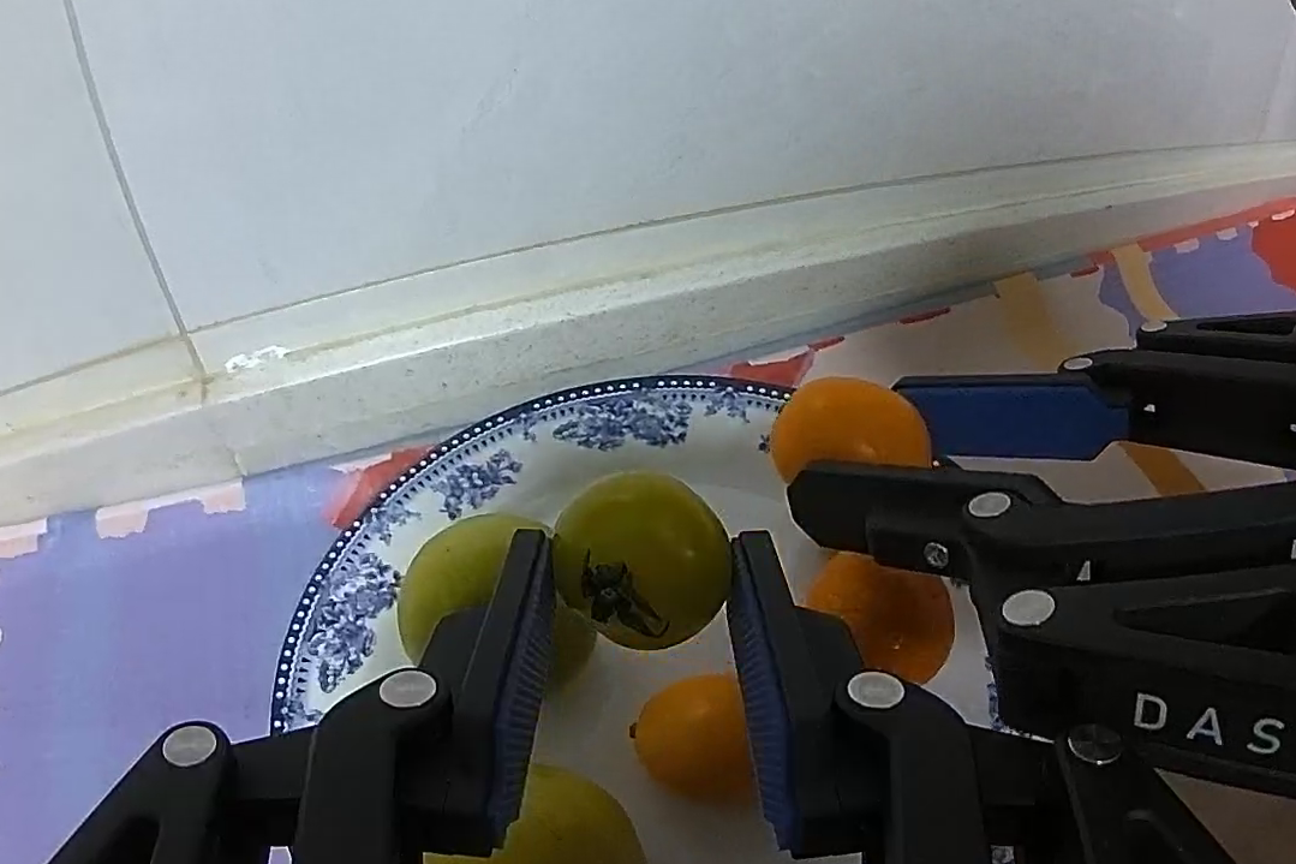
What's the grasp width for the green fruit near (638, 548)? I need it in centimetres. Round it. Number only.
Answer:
3
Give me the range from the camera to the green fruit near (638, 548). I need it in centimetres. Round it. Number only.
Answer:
11
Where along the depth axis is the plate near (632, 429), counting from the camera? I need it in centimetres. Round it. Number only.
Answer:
24
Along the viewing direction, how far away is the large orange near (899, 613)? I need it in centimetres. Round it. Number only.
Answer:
16
